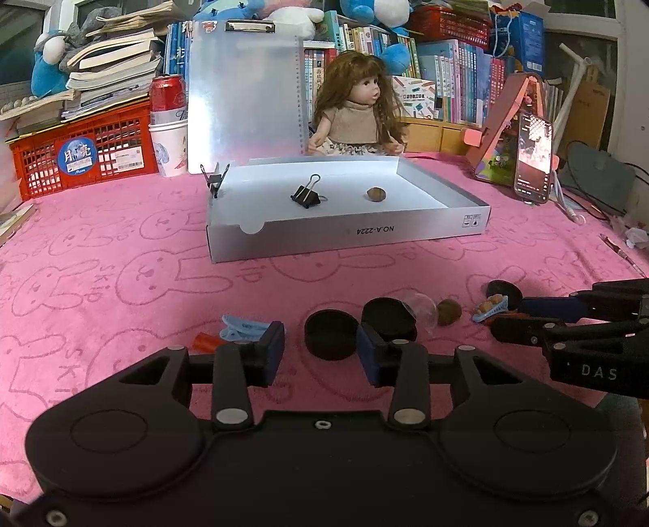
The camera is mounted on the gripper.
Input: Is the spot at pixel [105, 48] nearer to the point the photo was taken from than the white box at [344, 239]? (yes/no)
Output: No.
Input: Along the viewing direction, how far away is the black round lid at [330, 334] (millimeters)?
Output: ~169 millimeters.
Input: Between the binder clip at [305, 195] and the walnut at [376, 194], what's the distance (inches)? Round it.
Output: ~4 inches.
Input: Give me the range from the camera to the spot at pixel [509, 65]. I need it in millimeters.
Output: ~605 millimeters.
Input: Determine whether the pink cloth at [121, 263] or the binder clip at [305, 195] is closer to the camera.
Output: The pink cloth.
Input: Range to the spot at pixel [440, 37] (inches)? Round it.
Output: ~23 inches.
